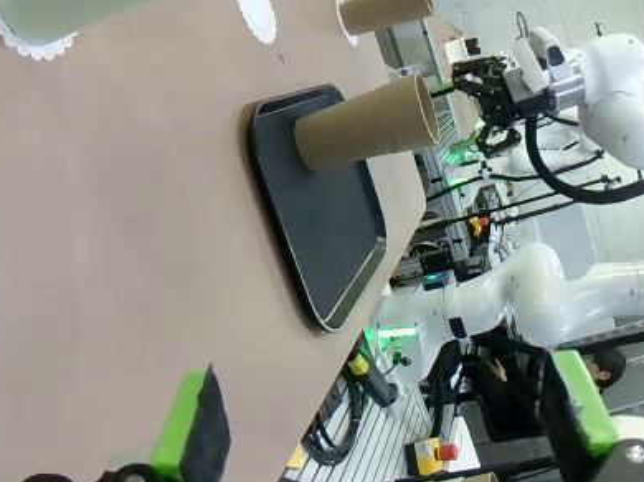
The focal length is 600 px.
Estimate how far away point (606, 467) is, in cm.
8.4
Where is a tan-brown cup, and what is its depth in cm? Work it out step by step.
Location: (392, 119)
Edge pixels: (295, 144), (432, 107)
Apparent size = sqrt((432 - 295)^2 + (144 - 107)^2) = 142 px
Physical size ≈ 16.5 cm
Distance = focal length * physical size / apparent size = 600 * 16.5 / 142 = 69.7 cm
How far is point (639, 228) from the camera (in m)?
4.79
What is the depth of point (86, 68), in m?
0.37
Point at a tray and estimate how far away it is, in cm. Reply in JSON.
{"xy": [326, 213], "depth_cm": 77.6}
